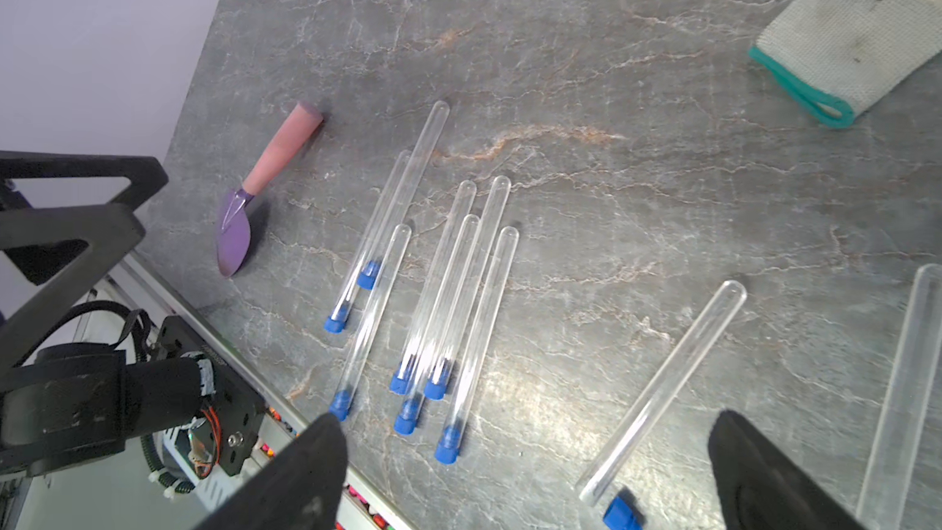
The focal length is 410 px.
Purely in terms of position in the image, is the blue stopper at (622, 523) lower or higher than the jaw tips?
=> lower
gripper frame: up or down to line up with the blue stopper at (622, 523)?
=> down
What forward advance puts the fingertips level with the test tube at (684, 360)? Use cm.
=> approximately 11.8 centimeters
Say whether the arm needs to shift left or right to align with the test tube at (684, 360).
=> right
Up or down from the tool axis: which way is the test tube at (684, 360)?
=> down
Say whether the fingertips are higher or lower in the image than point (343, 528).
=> higher
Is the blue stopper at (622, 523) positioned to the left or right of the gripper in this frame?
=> right
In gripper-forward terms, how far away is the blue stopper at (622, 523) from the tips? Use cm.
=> approximately 7.1 centimeters
